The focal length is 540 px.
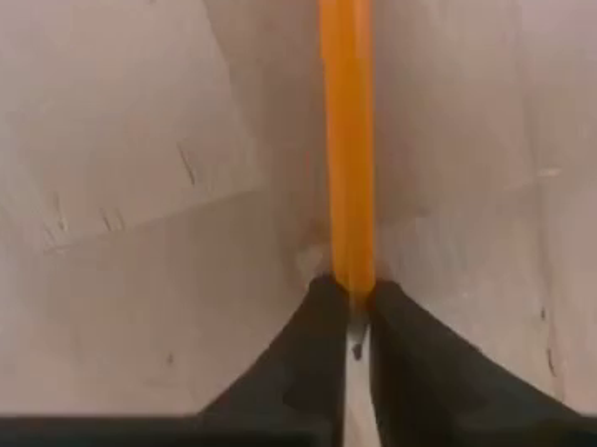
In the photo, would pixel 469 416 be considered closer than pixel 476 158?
Yes

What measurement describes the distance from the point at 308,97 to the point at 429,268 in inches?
1.43

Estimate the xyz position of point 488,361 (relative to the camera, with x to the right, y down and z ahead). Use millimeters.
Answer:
(25, 18, 71)

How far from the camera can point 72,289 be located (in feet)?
0.293

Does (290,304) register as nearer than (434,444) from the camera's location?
No

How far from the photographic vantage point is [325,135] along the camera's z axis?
7.9 centimetres

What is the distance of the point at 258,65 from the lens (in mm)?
72

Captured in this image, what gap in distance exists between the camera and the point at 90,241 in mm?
85

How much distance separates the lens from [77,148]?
7.8 centimetres

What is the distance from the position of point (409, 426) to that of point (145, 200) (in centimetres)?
5.1

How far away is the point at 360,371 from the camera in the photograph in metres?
0.100

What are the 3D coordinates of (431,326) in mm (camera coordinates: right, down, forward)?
(20, 16, 82)

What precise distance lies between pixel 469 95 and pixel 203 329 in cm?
5.7

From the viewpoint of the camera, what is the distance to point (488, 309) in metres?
0.096

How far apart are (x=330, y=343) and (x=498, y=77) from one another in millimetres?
45

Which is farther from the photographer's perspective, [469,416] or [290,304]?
[290,304]

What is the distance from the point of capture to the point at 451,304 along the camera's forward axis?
95 mm

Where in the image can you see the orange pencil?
(345, 92)
